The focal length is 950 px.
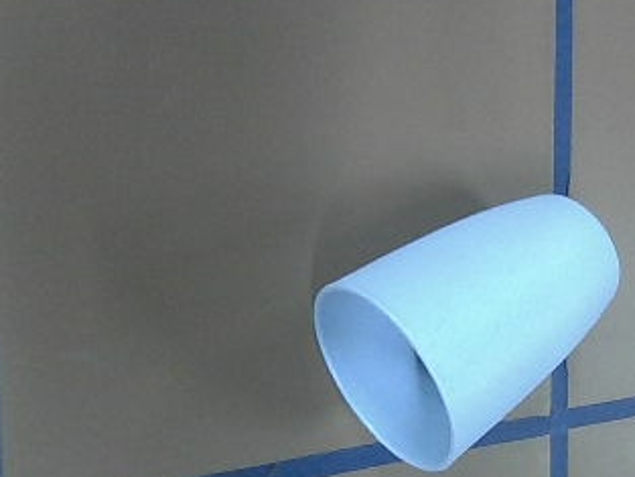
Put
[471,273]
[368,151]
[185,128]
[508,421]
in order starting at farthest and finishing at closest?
[508,421] → [368,151] → [185,128] → [471,273]

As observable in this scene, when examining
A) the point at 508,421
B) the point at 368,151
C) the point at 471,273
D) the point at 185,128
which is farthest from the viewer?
the point at 508,421

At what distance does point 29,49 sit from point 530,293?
0.633ft

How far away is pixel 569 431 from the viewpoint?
0.437 metres

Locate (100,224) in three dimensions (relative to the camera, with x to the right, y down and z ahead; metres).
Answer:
(-0.076, -0.005, 0.351)

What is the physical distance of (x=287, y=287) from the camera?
1.245 ft

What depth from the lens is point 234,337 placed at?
0.372 m

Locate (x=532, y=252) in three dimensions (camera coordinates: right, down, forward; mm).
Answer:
(80, 5, 346)

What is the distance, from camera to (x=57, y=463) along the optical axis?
0.349 m

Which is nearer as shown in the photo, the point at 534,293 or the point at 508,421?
the point at 534,293

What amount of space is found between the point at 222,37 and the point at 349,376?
0.138 metres

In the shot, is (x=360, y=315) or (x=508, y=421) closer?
(x=360, y=315)

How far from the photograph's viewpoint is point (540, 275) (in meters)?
0.345

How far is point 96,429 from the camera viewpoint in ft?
1.159

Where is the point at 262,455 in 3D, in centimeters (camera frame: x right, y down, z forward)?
(-2.2, 8.6, 37.9)

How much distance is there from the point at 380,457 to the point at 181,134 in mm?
156

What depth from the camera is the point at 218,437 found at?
37.1cm

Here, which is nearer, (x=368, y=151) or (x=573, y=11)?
(x=368, y=151)

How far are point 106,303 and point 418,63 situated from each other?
0.158m

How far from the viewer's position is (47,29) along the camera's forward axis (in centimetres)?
34.2

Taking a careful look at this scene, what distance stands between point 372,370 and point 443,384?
0.216 feet

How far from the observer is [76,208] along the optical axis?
34.8 cm

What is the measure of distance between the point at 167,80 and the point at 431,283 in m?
0.122
